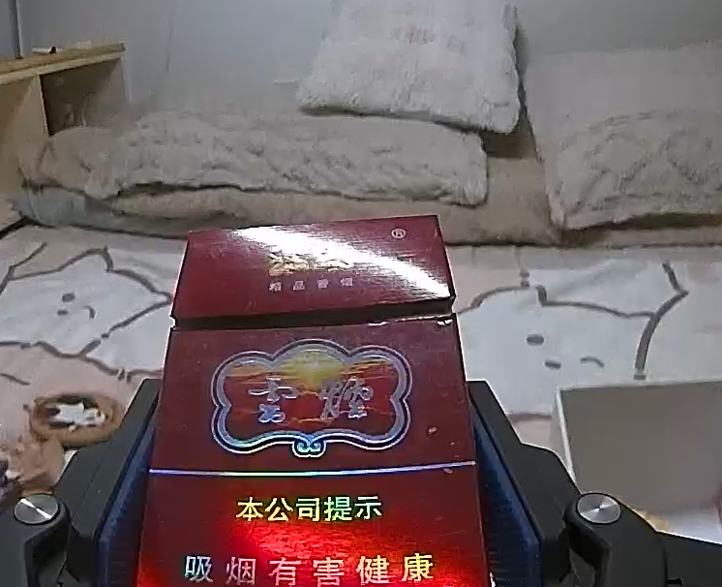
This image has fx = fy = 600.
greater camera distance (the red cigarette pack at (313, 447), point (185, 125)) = point (185, 125)
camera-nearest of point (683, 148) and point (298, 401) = point (298, 401)
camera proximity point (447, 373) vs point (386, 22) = point (447, 373)
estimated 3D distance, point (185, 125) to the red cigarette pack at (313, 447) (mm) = 948
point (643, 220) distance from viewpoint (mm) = 824
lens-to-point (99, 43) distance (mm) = 1280
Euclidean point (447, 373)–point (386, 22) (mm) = 1035
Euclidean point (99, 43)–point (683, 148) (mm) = 1304
